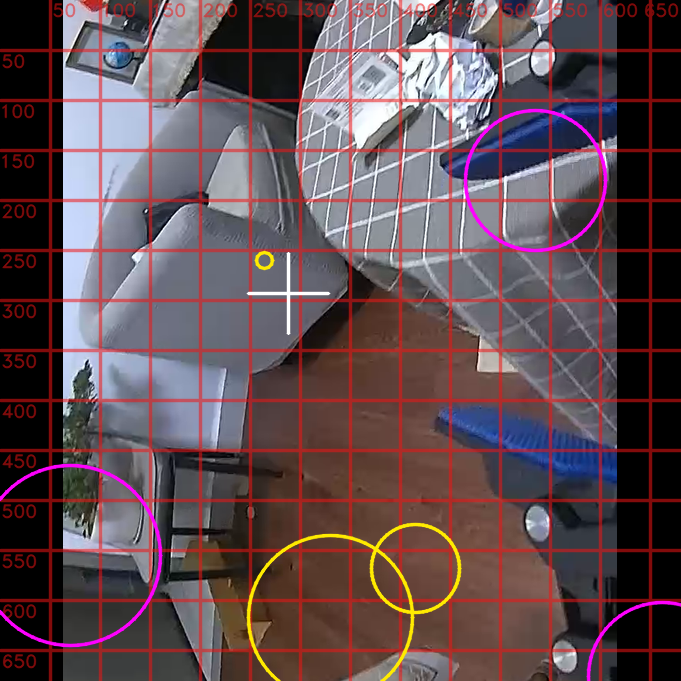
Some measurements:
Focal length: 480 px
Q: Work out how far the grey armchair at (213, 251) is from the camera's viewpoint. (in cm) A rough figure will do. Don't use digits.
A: Ninety-five centimetres.
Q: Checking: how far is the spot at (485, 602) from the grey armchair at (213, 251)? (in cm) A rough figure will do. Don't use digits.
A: Eighty-eight centimetres.
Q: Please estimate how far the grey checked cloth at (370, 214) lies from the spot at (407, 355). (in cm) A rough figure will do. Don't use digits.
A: Seventy-four centimetres.
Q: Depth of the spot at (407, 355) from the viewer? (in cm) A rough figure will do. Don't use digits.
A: One hundred seven centimetres.
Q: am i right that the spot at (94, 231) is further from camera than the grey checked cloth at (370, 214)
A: Yes.
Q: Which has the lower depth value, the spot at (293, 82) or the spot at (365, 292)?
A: The spot at (365, 292).
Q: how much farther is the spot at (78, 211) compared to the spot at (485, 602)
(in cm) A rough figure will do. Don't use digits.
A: Sixty-eight centimetres.
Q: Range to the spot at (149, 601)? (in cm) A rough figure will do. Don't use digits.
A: Two hundred twenty-one centimetres.
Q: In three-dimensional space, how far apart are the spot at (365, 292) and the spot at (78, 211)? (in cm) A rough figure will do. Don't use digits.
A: One hundred five centimetres.
